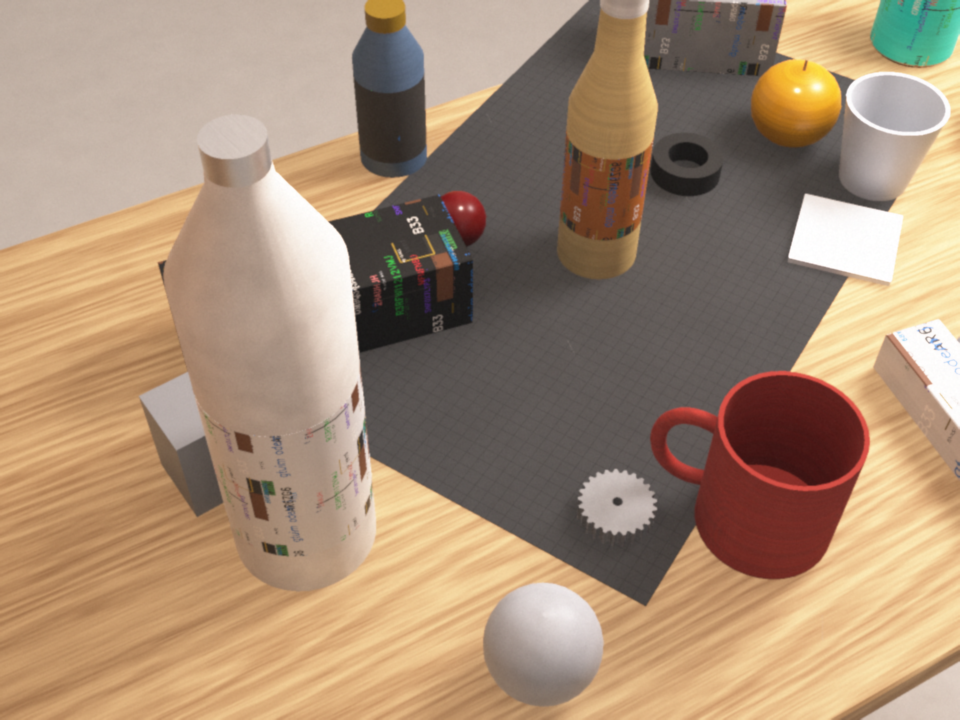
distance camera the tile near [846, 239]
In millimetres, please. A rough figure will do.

The tile near [846, 239] sits about 920 millimeters away.

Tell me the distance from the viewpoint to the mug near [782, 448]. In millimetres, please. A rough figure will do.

Roughly 766 millimeters from the viewpoint.

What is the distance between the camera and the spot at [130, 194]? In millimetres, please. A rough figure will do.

Around 2154 millimeters.

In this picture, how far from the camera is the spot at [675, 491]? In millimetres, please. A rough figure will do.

Looks like 775 millimeters.

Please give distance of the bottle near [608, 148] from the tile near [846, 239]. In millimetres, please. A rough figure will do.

I get 232 millimeters.

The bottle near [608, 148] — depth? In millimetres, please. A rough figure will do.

Maybe 804 millimeters.

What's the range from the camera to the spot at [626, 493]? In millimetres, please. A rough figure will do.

The depth is 758 millimeters.

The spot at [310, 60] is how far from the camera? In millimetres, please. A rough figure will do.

That's 2418 millimeters.

